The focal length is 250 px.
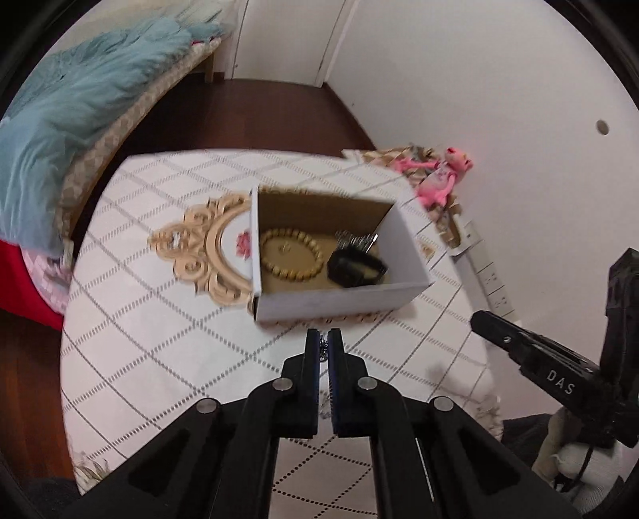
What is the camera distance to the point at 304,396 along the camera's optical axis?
0.229ft

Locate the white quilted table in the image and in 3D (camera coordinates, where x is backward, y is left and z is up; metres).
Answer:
(159, 339), at (-0.198, 0.160, -0.068)

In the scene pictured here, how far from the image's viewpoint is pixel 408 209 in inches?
16.29

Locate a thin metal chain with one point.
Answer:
[322, 348]

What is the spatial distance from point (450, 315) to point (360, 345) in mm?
158

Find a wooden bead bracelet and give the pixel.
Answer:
(289,255)

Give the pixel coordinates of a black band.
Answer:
(355, 271)

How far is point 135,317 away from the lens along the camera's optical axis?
0.649 ft

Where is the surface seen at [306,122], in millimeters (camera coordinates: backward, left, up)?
(-1381, 97, 963)

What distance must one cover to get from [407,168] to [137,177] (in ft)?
2.878

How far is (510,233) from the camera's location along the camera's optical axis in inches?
23.48

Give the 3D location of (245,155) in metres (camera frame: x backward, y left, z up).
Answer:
(-0.368, 0.129, 0.196)

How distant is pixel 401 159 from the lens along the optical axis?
843mm

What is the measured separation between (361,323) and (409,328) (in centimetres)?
6.7

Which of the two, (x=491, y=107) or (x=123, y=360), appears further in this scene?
(x=491, y=107)

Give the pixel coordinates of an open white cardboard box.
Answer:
[339,307]

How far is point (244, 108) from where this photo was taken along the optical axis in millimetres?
1306

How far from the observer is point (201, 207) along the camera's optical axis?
0.291m

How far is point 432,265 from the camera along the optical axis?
0.359 m

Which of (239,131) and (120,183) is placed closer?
(120,183)

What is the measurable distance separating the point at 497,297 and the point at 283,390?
0.836m

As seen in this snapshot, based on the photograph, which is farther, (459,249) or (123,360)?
(459,249)
